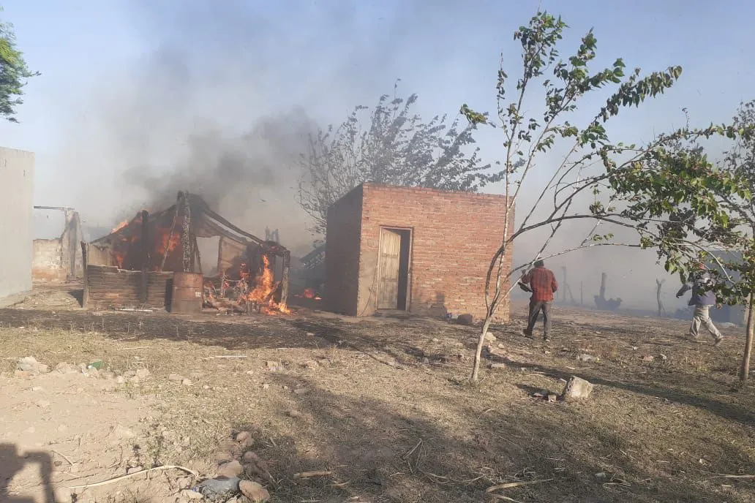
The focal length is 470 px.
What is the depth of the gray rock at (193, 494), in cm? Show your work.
Edges: (181, 494), (203, 495)
Real span: about 15.2 cm
Span in the image = sqrt((203 - 181)^2 + (495 - 494)^2) = 22 px
Distance from the camera = focal length * real span / span in the image = 470 * 15.2 / 22 = 324.7 cm
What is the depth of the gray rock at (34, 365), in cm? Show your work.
Edges: (17, 362), (48, 370)
Real span: about 37.7 cm
Span in the image = sqrt((48 - 17)^2 + (370 - 362)^2) = 32 px
Distance from the camera = focal length * real span / span in the image = 470 * 37.7 / 32 = 553.7 cm
